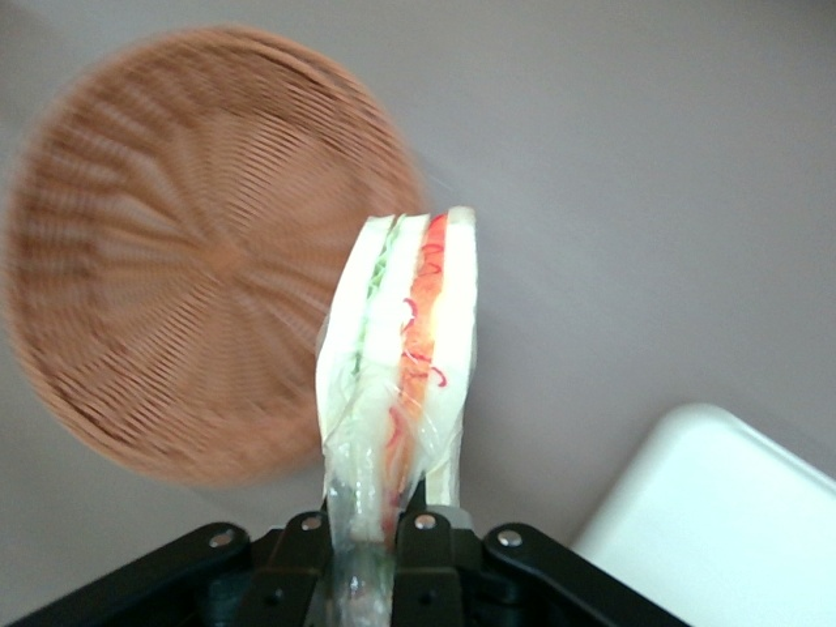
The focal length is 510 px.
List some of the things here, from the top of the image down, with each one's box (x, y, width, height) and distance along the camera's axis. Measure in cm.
brown wicker basket: [7, 27, 415, 458]; 36.9 cm
white plastic tray: [575, 405, 261, 222]; 33.5 cm

